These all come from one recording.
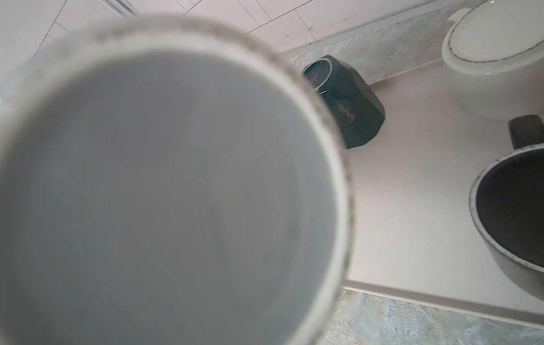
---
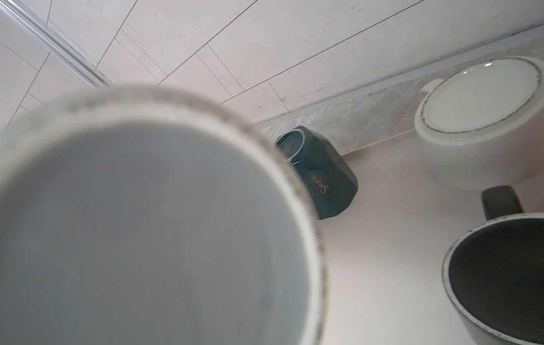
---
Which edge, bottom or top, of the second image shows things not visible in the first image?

top

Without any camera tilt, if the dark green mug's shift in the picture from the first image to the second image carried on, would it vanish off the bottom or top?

bottom

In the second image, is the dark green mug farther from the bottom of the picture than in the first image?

no

